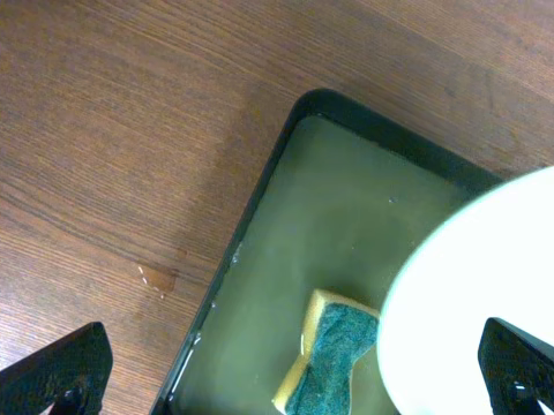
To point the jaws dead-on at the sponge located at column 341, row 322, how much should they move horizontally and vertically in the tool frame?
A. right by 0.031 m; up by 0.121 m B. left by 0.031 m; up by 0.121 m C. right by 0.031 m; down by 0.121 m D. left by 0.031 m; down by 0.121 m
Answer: C. right by 0.031 m; down by 0.121 m
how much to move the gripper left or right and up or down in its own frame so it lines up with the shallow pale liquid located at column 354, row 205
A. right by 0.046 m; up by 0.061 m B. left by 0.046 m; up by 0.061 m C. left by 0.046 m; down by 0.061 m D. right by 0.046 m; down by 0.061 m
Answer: D. right by 0.046 m; down by 0.061 m
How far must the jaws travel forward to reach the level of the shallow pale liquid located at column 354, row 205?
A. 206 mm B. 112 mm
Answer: A. 206 mm
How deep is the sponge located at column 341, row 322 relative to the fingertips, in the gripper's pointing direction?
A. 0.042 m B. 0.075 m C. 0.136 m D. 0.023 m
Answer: C. 0.136 m
